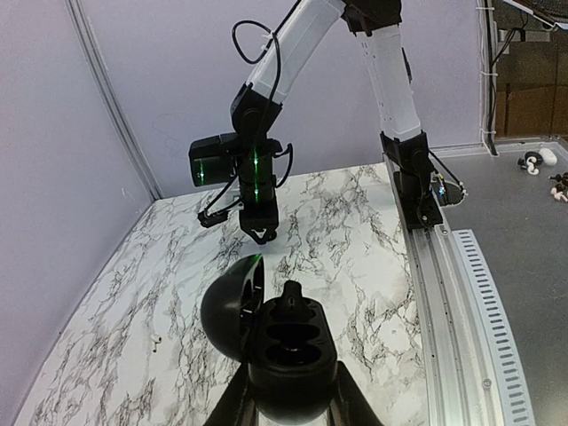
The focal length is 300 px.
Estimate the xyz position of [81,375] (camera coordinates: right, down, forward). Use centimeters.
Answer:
(-38.0, 28.6, 40.4)

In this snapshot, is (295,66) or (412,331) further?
(295,66)

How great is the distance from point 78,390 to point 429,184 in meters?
0.75

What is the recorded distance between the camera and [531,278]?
346mm

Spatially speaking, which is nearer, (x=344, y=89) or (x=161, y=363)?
(x=161, y=363)

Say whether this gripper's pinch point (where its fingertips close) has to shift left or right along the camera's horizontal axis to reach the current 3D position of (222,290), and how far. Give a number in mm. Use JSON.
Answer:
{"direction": "left", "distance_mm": 22}

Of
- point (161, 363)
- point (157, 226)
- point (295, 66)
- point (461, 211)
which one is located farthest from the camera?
point (157, 226)

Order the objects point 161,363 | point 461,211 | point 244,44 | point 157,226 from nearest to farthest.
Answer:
point 161,363 → point 461,211 → point 244,44 → point 157,226

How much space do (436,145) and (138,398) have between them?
0.85m

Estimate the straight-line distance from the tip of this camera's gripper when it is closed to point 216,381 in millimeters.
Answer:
336

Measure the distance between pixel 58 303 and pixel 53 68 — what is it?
59.7 cm

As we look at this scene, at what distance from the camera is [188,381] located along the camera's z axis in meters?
0.37

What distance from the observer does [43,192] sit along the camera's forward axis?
542mm

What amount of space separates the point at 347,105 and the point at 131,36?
621 millimetres

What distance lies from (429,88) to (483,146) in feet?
0.71

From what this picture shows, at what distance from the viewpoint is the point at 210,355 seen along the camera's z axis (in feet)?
1.32

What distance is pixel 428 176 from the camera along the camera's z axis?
50.6cm

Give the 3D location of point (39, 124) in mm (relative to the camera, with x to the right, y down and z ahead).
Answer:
(-606, -228, 526)

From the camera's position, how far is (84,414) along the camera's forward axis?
336mm

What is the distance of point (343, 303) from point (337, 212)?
227 millimetres

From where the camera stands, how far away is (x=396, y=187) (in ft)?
1.99

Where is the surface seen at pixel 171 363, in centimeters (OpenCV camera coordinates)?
(-18.1, 22.3, 40.1)

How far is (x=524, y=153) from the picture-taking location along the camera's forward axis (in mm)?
593

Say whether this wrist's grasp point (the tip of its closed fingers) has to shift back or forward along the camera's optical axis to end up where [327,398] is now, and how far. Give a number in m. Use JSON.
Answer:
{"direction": "back", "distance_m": 0.023}

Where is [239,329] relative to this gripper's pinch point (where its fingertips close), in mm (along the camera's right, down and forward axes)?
(-16, -20, -9)

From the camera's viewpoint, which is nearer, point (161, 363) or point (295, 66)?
point (295, 66)

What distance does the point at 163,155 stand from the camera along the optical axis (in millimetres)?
866
